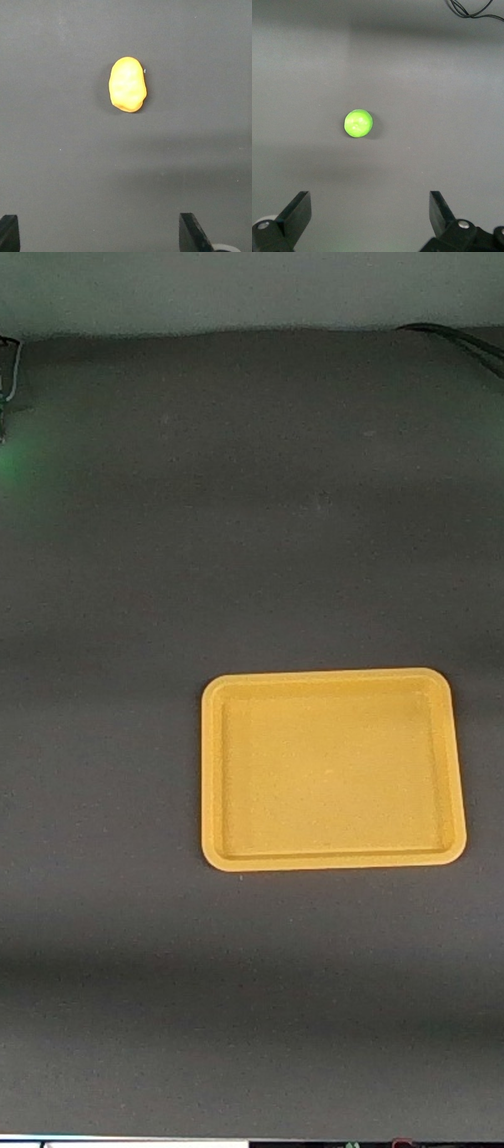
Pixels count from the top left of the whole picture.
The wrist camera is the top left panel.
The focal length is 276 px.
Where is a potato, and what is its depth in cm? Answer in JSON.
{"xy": [128, 84], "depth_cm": 45.9}
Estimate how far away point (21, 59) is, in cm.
50.2
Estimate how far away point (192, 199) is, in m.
0.55
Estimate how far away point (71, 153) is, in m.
0.54
